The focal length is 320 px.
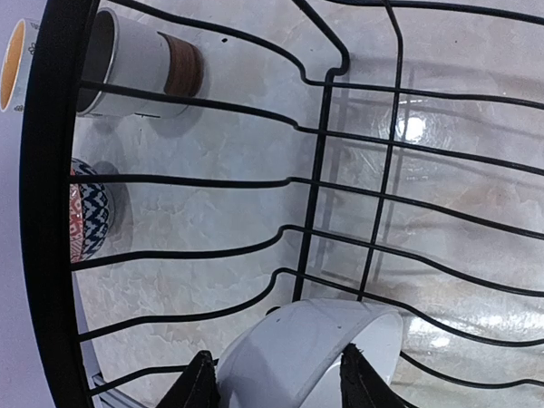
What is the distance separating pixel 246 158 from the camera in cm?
21.8

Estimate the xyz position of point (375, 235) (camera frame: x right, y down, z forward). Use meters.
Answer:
(0.059, 0.018, 0.176)

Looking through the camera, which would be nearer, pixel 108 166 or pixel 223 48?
pixel 223 48

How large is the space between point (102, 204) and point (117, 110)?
0.364 ft

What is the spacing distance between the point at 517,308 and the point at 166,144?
27.9 cm

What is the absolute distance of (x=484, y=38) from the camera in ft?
0.432

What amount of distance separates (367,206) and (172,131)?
0.554ft

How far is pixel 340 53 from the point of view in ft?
0.580

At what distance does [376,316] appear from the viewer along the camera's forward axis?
0.102 meters

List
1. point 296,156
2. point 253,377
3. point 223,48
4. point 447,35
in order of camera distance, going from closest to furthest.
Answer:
point 253,377
point 447,35
point 296,156
point 223,48

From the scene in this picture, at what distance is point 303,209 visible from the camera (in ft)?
0.654

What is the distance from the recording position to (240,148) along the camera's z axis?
8.66 inches

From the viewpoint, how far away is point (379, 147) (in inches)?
6.73

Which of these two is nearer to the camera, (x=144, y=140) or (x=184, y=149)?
(x=184, y=149)

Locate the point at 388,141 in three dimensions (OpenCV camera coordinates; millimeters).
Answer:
(64, -34, 166)

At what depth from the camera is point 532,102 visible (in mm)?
122

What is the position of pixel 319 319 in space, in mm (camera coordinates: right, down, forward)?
(16, 38, 101)

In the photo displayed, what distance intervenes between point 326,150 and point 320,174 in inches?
0.60

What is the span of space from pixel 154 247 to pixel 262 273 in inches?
4.65

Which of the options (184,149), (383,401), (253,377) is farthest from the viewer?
(184,149)

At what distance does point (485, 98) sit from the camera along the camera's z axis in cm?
13.6

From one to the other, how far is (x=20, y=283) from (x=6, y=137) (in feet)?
0.683

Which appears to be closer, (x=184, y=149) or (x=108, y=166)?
(x=184, y=149)
